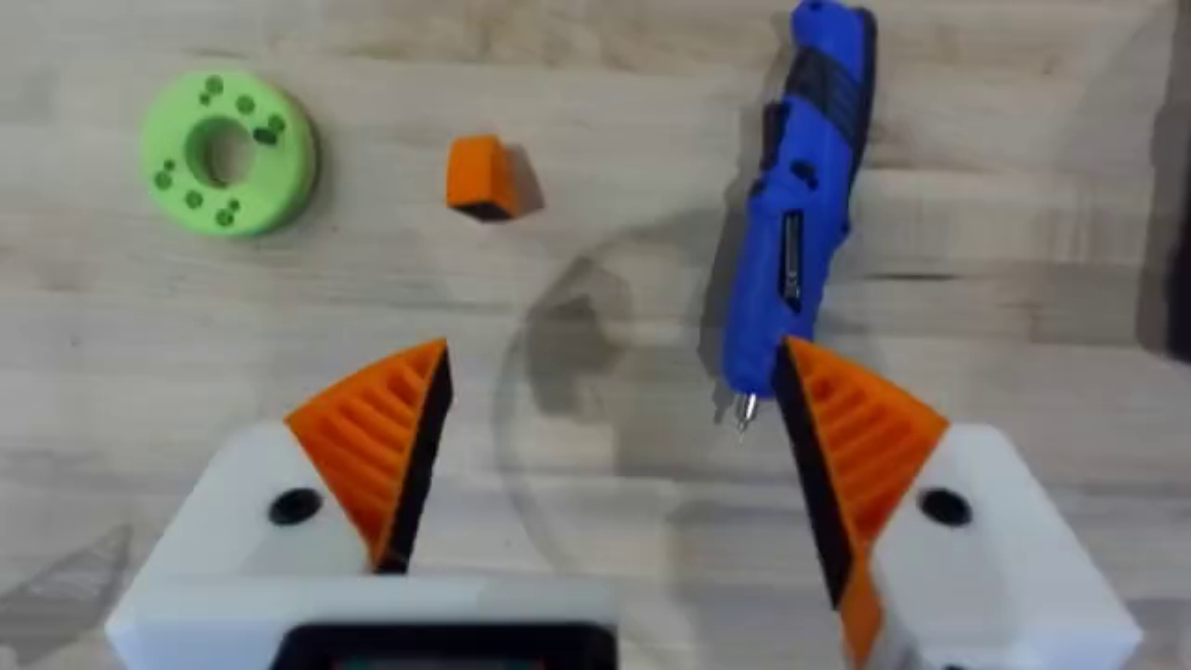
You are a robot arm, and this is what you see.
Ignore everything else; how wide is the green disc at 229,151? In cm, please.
That'd be about 9.2 centimeters.
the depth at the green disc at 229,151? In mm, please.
I'd estimate 380 millimeters.
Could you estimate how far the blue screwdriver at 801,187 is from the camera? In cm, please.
About 34.0 centimeters from the camera.
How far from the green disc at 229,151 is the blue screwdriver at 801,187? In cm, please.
My estimate is 31.1 centimeters.
